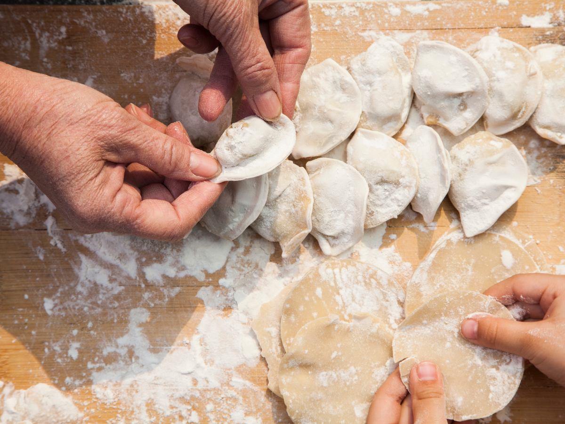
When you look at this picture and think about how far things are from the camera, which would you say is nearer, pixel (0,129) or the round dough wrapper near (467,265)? pixel (0,129)
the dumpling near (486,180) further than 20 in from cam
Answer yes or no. no
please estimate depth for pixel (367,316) ~11 in
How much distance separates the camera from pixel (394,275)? ~11 in
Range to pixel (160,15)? ~11 in
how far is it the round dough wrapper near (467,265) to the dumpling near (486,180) ~2 in
